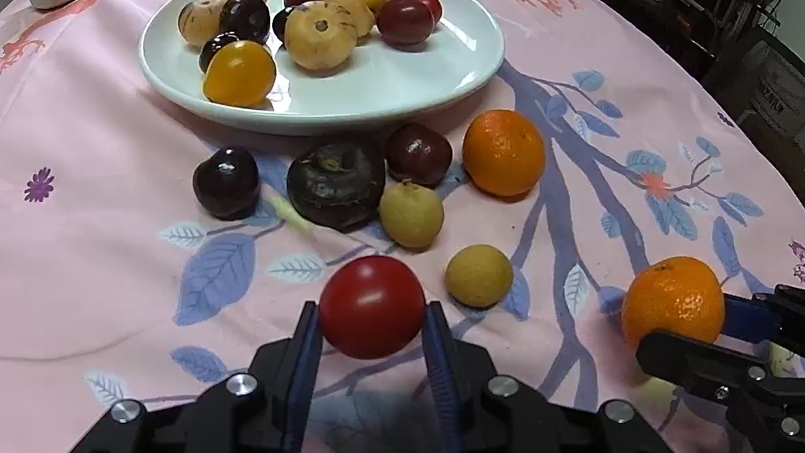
[INFO] estimated width of the red tomato at pixel x=372, y=303: 3.2 centimetres
